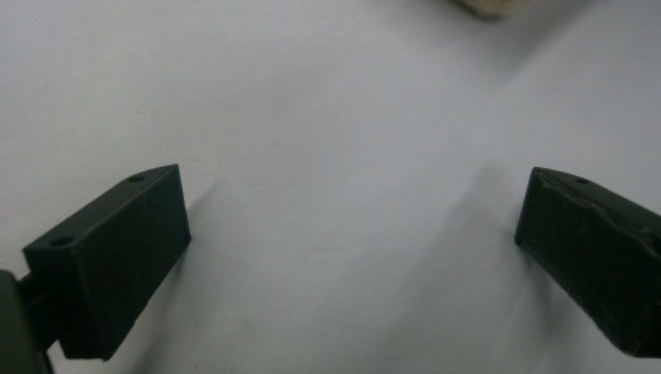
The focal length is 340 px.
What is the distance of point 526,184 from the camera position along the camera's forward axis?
4.12 inches

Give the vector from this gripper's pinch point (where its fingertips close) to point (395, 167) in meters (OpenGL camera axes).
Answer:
(0.010, 0.008, 0.006)

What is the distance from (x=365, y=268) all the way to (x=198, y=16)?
0.372 ft

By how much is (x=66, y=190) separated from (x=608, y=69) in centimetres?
18.9

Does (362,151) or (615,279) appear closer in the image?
(615,279)

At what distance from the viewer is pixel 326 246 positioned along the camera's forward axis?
95 millimetres

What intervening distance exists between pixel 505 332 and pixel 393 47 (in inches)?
3.95

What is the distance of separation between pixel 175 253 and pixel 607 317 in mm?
92

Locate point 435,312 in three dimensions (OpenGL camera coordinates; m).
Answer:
(0.028, -0.033, -0.089)

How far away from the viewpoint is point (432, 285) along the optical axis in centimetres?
9.1

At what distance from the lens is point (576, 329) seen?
0.09 metres

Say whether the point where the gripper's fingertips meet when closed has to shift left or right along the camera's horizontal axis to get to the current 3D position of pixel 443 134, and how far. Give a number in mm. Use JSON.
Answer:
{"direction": "right", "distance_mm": 27}

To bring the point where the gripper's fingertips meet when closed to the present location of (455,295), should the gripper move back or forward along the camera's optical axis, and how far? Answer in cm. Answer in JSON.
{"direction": "back", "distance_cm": 2.1}

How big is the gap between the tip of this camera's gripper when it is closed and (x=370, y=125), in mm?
23

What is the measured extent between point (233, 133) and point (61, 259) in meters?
0.07

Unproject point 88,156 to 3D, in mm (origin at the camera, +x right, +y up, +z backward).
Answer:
(-76, 10, -105)

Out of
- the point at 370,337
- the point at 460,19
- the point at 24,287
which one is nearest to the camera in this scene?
the point at 24,287

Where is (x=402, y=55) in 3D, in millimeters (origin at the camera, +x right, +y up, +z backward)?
(27, 49, -125)

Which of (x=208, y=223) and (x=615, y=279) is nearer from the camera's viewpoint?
(x=615, y=279)

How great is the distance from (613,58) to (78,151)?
0.19m

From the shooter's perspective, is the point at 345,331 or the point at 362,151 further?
the point at 362,151

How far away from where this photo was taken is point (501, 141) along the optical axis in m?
0.11

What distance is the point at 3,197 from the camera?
0.10 metres

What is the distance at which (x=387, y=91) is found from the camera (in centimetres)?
11.8

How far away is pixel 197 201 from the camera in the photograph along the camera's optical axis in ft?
0.33

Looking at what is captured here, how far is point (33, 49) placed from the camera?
12.1 centimetres

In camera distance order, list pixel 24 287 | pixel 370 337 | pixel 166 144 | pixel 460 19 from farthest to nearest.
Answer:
pixel 460 19
pixel 166 144
pixel 370 337
pixel 24 287
